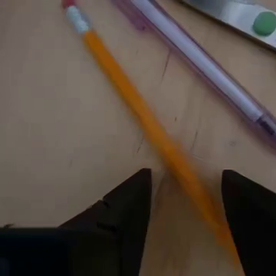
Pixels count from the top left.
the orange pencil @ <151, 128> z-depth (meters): 0.115
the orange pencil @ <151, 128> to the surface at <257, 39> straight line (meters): 0.067
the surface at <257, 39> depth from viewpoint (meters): 0.114
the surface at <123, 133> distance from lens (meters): 0.119
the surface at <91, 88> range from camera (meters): 0.123
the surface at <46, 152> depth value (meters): 0.121
